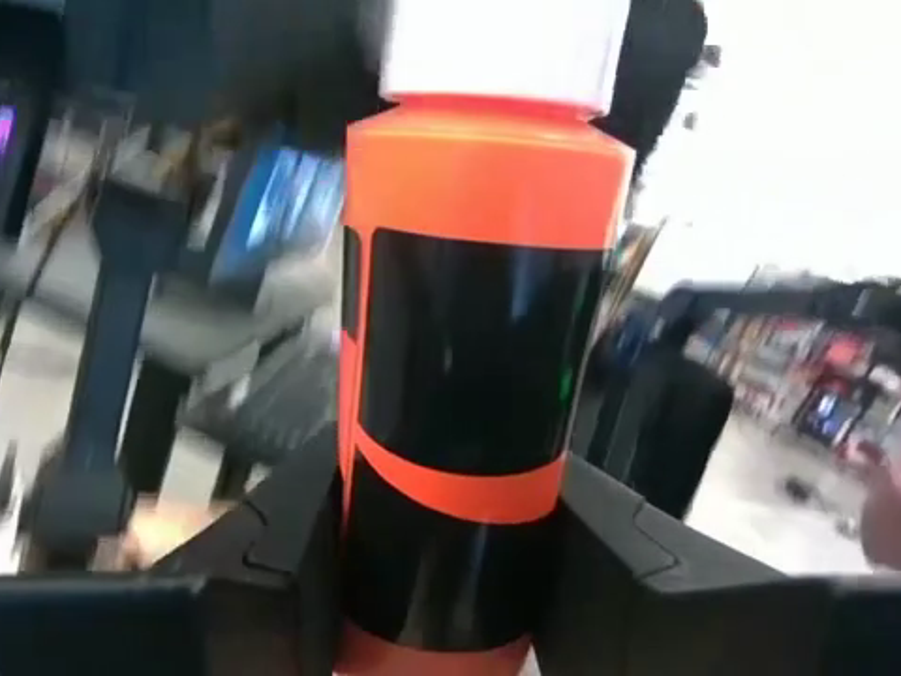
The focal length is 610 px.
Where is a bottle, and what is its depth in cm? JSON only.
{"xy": [485, 171], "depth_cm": 6.0}
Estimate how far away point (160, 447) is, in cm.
84.4
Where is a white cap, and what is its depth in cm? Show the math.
Pixel: (532, 49)
Opposite edges: (389, 39), (618, 57)
Size in pixels = sqrt((618 - 389)^2 + (57 - 39)^2) = 230 px
Real size: about 2.4 cm
Distance from the camera = focal length * real size / size in pixels = 610 * 2.4 / 230 = 6.4 cm
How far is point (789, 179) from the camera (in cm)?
353.6
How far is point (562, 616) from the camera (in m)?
0.076
